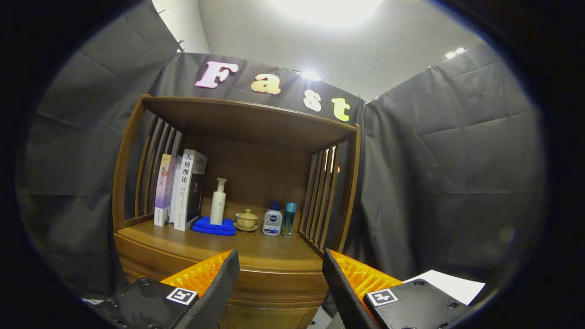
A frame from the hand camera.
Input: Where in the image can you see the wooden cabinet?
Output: (x=238, y=240)
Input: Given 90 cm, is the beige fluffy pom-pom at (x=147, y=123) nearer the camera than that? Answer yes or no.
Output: I can't spot any beige fluffy pom-pom.
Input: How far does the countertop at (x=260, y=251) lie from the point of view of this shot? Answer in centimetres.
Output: I'd estimate 40 cm.
